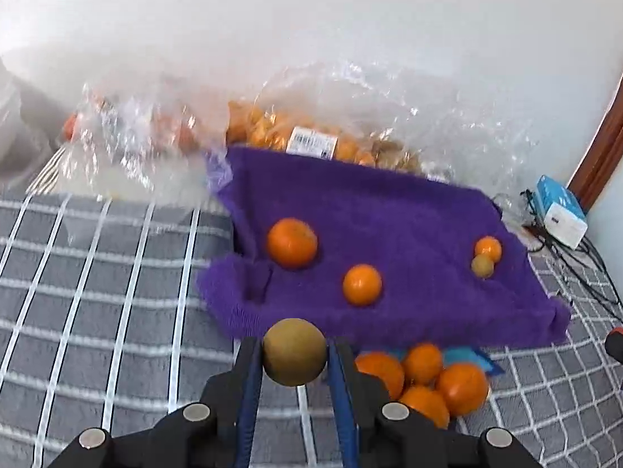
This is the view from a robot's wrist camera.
Q: how wide would u say the large orange at [291, 240] is
[mm]
A: 40 mm.
Q: Which would the camera see as farther away: the purple towel at [412, 227] or the large orange at [291, 240]?
A: The purple towel.
Q: Does the white price label at [310, 143] or the big orange at [422, 400] sit farther from the camera?
A: The white price label.
